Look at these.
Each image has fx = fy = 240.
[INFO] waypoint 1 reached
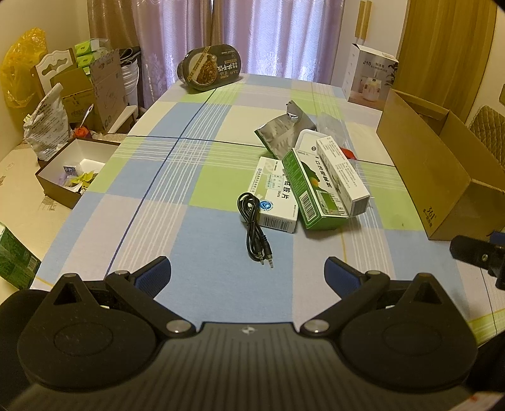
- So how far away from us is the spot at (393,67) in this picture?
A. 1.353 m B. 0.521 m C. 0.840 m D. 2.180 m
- B. 0.521 m
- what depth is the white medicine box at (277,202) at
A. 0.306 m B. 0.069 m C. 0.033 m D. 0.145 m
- A. 0.306 m
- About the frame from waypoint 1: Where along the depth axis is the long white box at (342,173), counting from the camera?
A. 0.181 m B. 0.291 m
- B. 0.291 m
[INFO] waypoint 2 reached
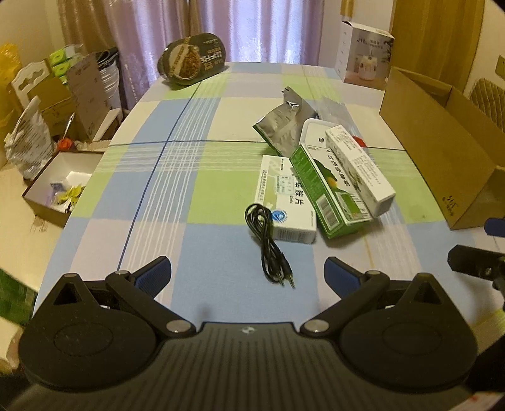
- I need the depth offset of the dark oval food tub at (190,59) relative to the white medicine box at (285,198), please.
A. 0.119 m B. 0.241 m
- B. 0.241 m
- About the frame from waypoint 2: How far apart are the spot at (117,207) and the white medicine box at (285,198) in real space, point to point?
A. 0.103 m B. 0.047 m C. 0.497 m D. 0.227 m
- D. 0.227 m
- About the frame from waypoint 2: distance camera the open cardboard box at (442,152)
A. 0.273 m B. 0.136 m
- A. 0.273 m
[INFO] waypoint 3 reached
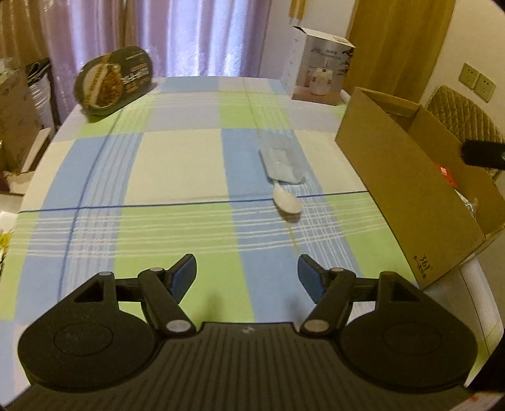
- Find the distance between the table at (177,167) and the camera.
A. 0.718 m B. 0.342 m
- B. 0.342 m
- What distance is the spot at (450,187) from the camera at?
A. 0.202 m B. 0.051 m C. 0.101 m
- A. 0.202 m
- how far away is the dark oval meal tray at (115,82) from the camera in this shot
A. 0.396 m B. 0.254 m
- A. 0.396 m
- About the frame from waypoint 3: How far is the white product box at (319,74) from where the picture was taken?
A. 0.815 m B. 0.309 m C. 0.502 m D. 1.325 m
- C. 0.502 m
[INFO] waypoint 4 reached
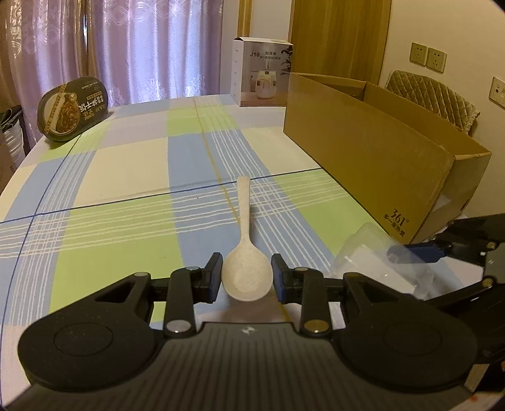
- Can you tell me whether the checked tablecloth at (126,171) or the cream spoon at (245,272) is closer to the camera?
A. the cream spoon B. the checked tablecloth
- A. the cream spoon
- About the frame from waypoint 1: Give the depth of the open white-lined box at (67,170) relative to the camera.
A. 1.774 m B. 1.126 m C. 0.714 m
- C. 0.714 m
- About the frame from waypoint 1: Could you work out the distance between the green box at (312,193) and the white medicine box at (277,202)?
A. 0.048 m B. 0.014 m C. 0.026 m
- A. 0.048 m
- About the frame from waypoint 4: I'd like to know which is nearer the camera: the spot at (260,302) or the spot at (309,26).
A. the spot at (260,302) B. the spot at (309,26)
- A. the spot at (260,302)
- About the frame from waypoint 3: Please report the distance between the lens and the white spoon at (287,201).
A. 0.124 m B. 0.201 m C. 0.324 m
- C. 0.324 m
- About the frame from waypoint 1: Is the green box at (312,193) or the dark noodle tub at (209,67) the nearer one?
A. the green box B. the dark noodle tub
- A. the green box
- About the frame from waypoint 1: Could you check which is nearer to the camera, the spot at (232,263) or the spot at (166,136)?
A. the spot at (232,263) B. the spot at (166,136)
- A. the spot at (232,263)
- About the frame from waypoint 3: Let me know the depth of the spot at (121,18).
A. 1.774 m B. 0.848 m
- B. 0.848 m
